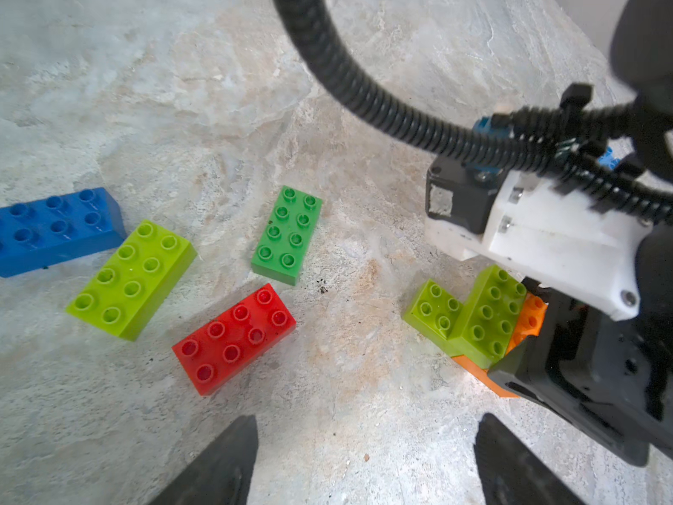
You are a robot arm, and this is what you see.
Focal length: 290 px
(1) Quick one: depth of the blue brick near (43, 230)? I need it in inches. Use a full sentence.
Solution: From where the picture was taken, the blue brick near (43, 230) is about 6.5 in away.
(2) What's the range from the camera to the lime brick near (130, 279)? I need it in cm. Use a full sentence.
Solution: Relative to the camera, the lime brick near (130, 279) sits at a depth of 16.7 cm.
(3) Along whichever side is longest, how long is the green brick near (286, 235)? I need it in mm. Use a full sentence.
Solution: The longest visible dimension of the green brick near (286, 235) is 65 mm.
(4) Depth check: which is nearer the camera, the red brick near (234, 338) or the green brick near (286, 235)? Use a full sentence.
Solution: The nearer to the camera, of the red brick near (234, 338) and the green brick near (286, 235), is the red brick.
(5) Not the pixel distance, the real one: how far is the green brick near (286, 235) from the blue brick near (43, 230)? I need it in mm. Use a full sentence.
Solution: The actual distance between the green brick near (286, 235) and the blue brick near (43, 230) is close to 135 mm.
